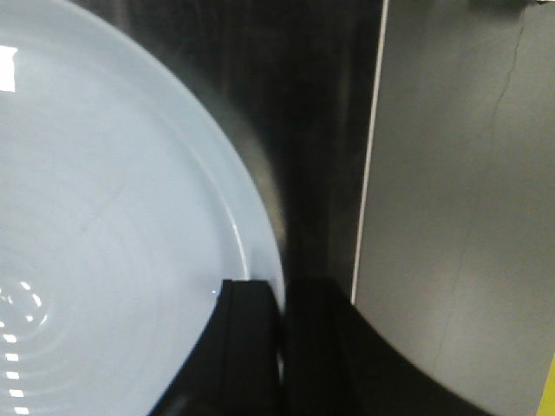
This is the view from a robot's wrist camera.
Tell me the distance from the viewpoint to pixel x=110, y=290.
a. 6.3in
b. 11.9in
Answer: a
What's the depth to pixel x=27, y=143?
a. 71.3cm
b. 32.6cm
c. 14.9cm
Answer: c
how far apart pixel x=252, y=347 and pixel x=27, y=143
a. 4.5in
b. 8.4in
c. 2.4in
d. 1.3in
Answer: a
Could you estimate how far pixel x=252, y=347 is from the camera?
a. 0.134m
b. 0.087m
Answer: b
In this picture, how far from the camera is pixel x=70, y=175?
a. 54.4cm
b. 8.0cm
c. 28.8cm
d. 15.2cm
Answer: d
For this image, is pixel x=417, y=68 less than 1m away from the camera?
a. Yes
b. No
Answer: a
